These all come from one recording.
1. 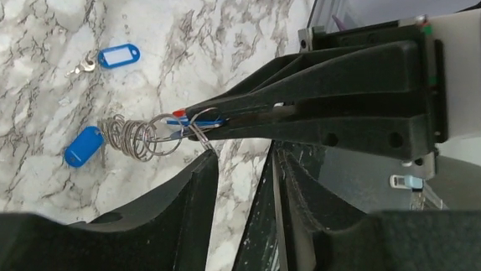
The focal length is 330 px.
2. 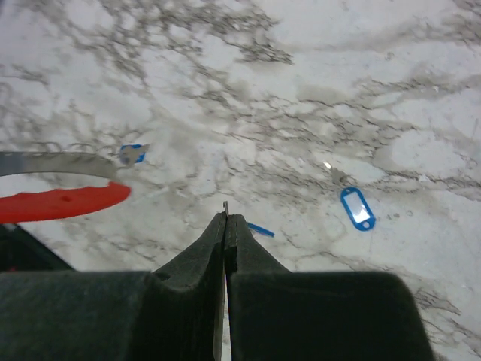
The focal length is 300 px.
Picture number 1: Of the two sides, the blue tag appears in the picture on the left.
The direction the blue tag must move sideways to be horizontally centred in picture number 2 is left.
